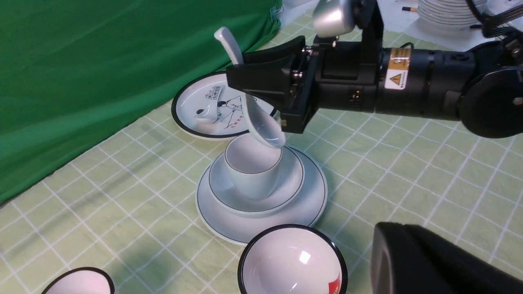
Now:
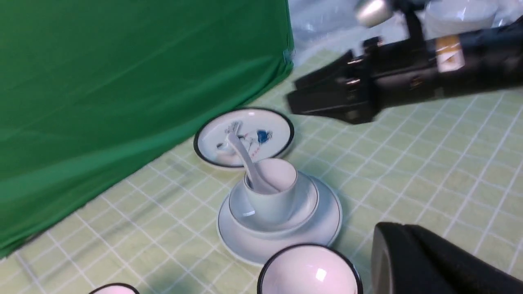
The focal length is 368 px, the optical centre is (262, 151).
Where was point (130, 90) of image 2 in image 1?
[100, 47]
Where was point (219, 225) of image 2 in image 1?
[198, 200]
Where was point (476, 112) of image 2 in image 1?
hidden
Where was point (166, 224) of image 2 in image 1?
[141, 196]
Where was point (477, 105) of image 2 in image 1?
hidden
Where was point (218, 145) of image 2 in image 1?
[198, 111]
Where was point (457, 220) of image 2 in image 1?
[445, 199]
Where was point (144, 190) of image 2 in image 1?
[117, 158]
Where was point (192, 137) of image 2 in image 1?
[170, 101]
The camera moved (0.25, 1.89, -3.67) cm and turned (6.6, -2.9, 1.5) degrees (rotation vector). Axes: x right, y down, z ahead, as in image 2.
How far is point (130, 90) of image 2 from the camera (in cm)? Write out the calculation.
Same point in image 1: (100, 47)
Lens distortion: small
Corrected for the turn = (100, 47) rotated by (-6.6, 2.9, -1.5) degrees = (123, 97)
Parallax in x = 123 − 130 = -7 px, too small to triangulate
Depth by eye ≈ 63.6 cm
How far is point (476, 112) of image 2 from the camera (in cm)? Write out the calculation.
Same point in image 1: hidden, so can't triangulate
Depth by eye ≈ 70.6 cm
